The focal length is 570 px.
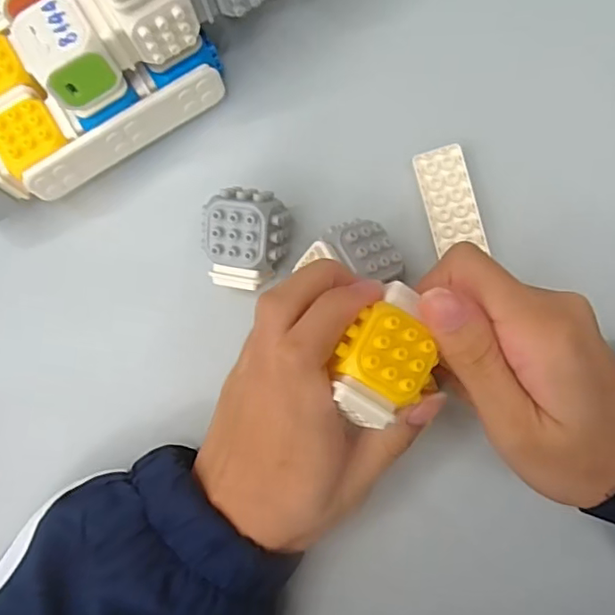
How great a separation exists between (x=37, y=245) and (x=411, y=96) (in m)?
0.215

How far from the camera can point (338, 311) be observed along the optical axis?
0.200 metres

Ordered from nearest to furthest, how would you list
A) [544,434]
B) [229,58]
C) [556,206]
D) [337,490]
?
[544,434]
[337,490]
[556,206]
[229,58]

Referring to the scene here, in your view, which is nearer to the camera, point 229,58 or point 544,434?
point 544,434

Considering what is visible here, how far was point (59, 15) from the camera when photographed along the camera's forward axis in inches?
9.33

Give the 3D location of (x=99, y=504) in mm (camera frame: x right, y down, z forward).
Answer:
(-97, 93, 261)

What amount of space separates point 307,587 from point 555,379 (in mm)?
164

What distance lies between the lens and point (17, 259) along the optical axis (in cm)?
31.8

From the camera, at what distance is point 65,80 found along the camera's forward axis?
24.4 cm

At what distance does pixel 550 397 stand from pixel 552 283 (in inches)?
3.51

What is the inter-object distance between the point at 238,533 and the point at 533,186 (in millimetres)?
208

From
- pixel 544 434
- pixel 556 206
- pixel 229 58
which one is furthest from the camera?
pixel 229 58

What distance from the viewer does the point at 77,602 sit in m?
0.241

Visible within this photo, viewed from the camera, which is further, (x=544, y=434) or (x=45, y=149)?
(x=45, y=149)

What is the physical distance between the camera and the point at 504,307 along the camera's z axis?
200mm

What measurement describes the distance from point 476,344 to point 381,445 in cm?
5.7

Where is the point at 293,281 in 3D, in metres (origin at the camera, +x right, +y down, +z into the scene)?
(-0.005, -0.009, 0.210)

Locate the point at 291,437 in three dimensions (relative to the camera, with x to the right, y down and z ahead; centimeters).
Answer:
(-0.6, 4.8, 20.6)

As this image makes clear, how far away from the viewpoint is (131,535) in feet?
0.805

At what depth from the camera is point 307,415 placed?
197 millimetres

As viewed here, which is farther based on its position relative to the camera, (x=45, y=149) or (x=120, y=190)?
(x=120, y=190)

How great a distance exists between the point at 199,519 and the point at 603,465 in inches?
6.32

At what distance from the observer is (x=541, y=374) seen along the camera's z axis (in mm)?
192
